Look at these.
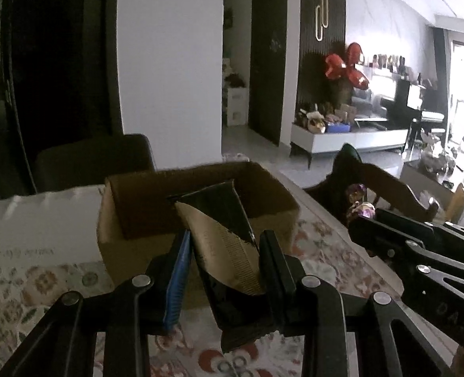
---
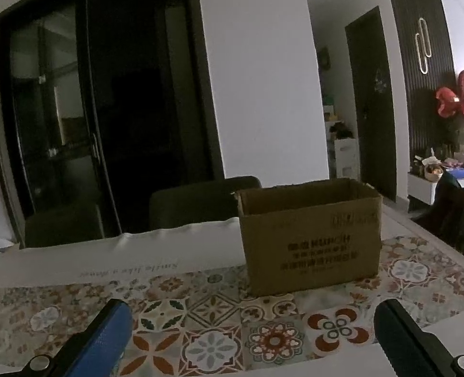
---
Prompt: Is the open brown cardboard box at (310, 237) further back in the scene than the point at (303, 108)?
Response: no

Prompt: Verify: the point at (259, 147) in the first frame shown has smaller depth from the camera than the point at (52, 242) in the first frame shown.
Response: no

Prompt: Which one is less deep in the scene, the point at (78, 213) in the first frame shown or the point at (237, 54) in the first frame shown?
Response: Looking at the point at (78, 213) in the first frame shown and the point at (237, 54) in the first frame shown, what sits nearer the lens is the point at (78, 213) in the first frame shown.

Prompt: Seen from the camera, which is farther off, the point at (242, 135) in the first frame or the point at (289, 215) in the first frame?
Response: Of the pair the point at (242, 135) in the first frame and the point at (289, 215) in the first frame, the one farther out is the point at (242, 135) in the first frame.

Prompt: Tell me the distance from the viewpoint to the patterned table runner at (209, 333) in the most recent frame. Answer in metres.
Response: Seen from the camera, the patterned table runner at (209, 333) in the most recent frame lies at a depth of 0.40 metres.

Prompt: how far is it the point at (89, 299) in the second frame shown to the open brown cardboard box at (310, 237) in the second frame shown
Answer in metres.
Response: The distance separating the point at (89, 299) in the second frame shown and the open brown cardboard box at (310, 237) in the second frame shown is roughly 0.46 metres.

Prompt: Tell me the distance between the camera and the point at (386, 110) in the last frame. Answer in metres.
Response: The picture puts the point at (386, 110) in the last frame at a depth of 2.71 metres.

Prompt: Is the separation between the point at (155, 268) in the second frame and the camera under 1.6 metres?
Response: yes

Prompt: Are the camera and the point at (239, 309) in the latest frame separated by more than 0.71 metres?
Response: no

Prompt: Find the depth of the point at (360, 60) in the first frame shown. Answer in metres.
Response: The z-distance from the camera to the point at (360, 60) in the first frame shown is 2.30 metres.

